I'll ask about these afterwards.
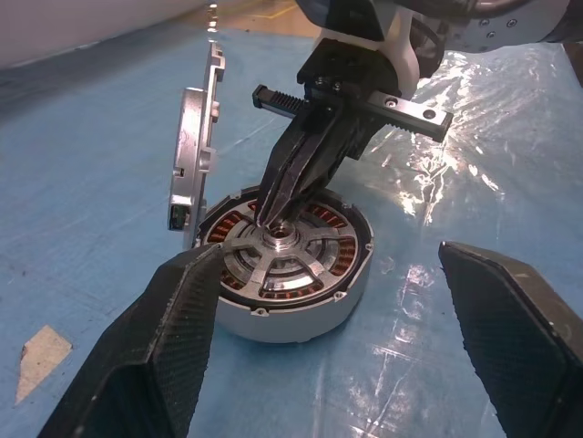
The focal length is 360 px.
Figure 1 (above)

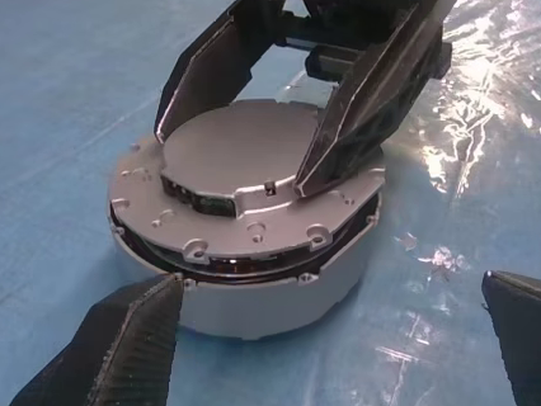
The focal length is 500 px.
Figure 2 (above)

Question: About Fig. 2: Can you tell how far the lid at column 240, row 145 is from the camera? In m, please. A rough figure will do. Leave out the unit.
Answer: 0.16

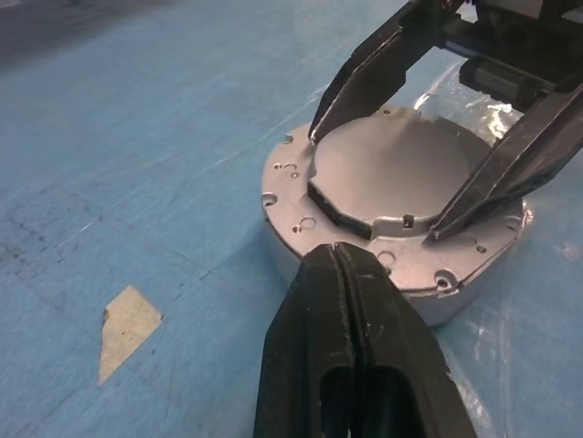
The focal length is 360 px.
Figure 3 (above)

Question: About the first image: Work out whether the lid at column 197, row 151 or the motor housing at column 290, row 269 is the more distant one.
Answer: motor housing

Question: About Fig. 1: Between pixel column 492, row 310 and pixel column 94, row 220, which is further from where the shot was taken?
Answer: pixel column 94, row 220

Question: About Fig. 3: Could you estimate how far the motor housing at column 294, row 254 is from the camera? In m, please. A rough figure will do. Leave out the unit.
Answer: 0.11

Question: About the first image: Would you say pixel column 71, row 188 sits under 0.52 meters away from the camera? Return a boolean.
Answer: True

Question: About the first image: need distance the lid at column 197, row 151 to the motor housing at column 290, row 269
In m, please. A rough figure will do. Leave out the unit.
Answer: 0.07

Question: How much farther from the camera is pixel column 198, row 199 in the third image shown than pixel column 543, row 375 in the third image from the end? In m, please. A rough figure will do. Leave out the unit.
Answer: 0.12

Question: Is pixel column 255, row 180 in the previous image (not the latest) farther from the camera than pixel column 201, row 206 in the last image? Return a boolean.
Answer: False

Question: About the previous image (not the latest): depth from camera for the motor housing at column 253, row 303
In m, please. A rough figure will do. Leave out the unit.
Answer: 0.14

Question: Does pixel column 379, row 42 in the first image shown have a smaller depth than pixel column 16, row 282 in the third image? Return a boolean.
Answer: False

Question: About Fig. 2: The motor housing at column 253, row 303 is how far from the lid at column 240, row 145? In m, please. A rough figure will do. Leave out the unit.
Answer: 0.05

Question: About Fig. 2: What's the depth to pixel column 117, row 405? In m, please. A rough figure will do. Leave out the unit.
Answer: 0.07

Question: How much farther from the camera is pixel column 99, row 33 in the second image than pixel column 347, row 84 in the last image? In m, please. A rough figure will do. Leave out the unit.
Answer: 0.24

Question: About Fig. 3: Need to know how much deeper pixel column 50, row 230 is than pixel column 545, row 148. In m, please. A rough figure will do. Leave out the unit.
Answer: 0.07

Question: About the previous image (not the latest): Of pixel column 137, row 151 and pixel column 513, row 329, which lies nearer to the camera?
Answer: pixel column 513, row 329

